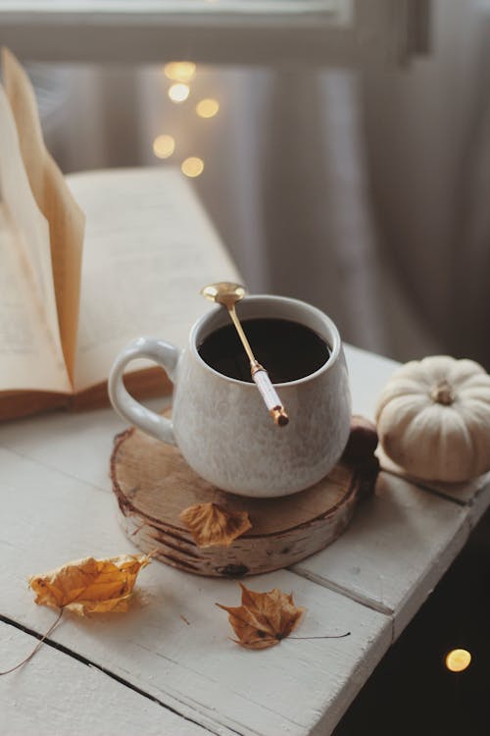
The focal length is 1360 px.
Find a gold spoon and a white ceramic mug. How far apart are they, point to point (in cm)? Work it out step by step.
Gold spoon: at (256, 368), depth ≈ 70.9 cm
White ceramic mug: at (240, 409), depth ≈ 71.1 cm
Gap across the image ≈ 2.3 cm
Depth gap = 71.1 - 70.9 = 0.2 cm
Total distance = √(gap across the image² + depth gap²) = √(2.3² + 0.2²) = 2.3 cm
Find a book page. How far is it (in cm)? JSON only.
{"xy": [141, 262], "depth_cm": 94.7}
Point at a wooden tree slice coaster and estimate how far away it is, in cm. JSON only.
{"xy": [269, 518], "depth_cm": 75.0}
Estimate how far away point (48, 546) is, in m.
0.761
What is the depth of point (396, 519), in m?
0.779
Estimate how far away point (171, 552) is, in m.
0.745
